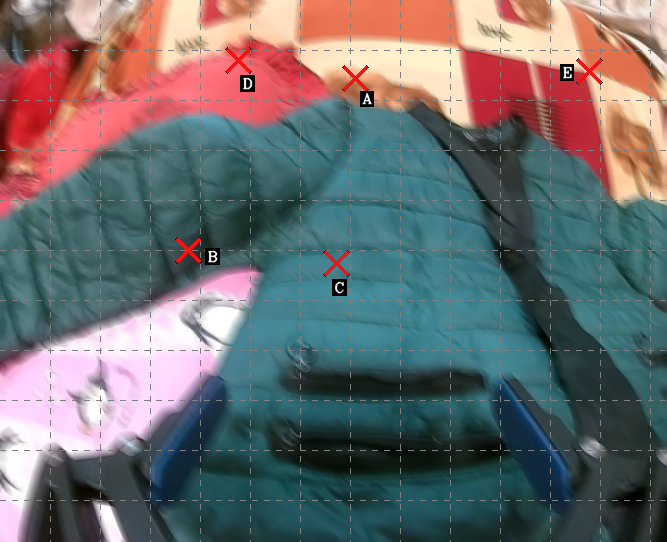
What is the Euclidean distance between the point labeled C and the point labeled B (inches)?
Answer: 5.2 inches
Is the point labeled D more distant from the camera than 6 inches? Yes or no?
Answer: yes
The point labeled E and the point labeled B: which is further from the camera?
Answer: the point labeled E
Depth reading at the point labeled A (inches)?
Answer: 16.2 inches
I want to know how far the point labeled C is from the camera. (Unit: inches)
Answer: 9.9 inches
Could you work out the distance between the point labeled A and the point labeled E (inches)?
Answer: 17.8 inches
